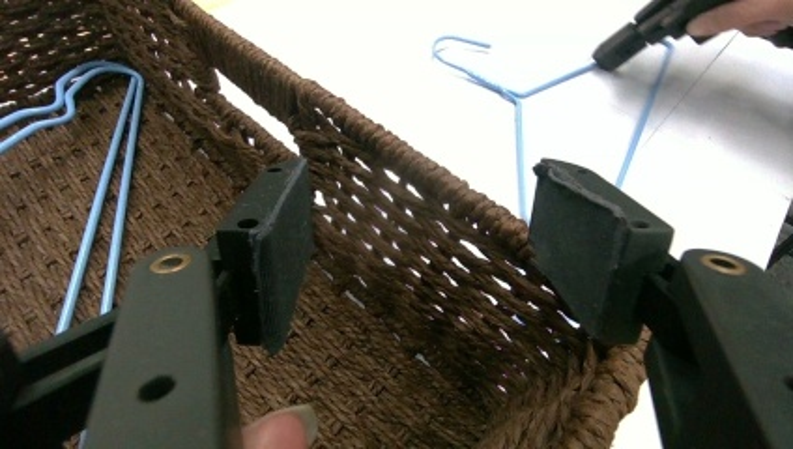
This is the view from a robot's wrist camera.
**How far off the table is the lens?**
Approximately 8.5 inches

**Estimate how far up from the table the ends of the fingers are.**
Approximately 5.2 inches

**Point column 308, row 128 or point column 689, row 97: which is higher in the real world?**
Point column 308, row 128

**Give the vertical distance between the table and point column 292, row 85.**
Approximately 4.4 inches

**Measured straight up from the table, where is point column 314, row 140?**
Approximately 3.6 inches

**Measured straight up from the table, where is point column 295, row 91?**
Approximately 4.3 inches

